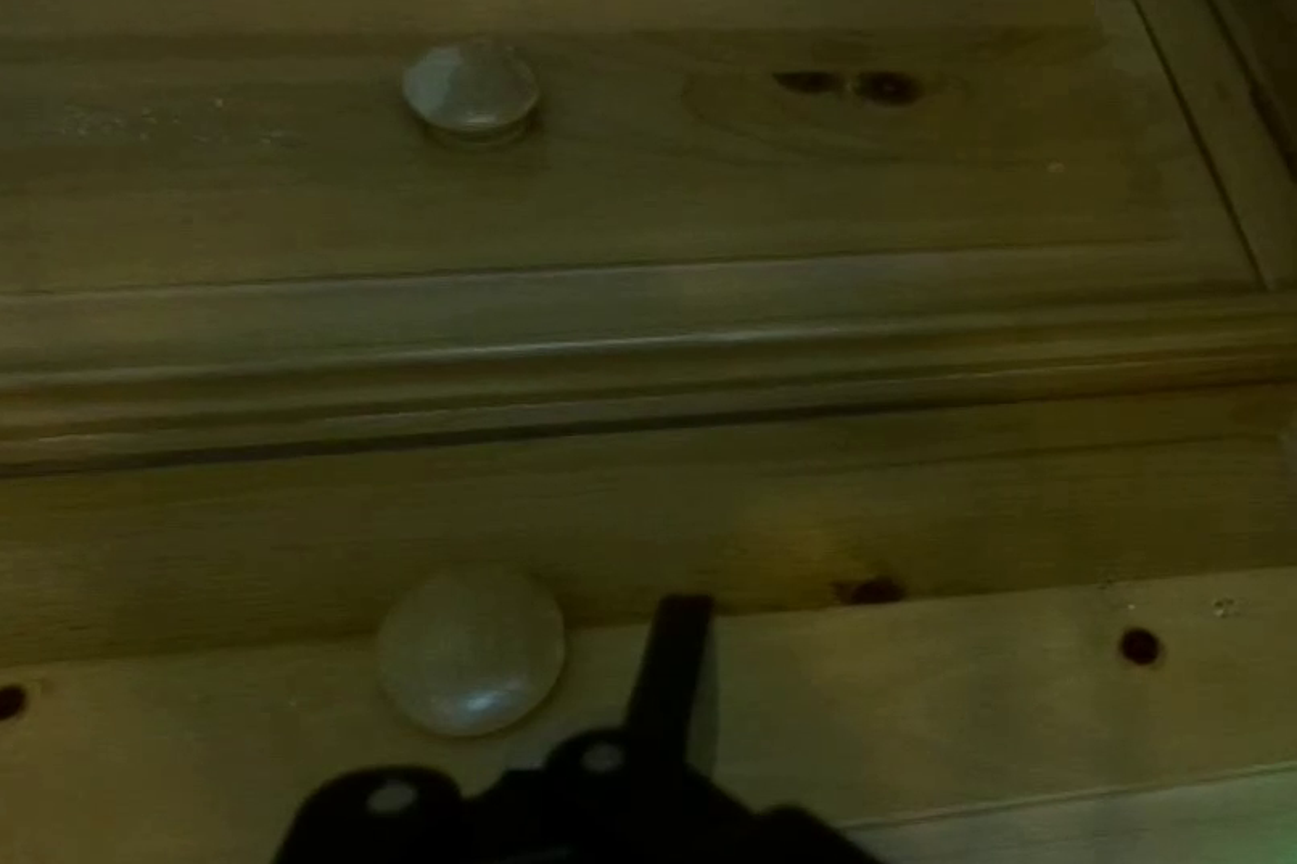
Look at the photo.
the round knob located at 470,642 measured width:
4.3cm
distance from camera to the round knob located at 470,642:
28.2cm
